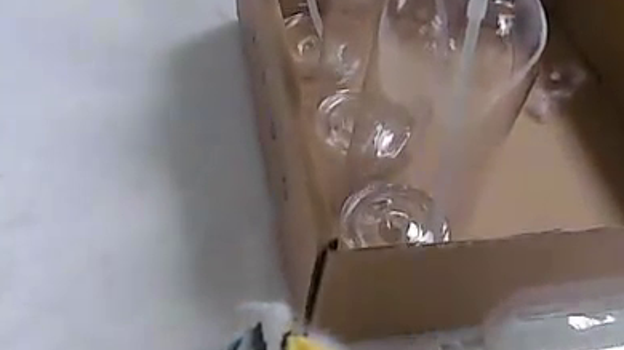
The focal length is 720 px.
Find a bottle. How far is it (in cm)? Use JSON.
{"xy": [463, 21], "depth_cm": 17.0}
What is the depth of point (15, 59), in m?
0.263
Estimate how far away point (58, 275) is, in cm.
21.2
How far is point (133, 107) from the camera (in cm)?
25.7
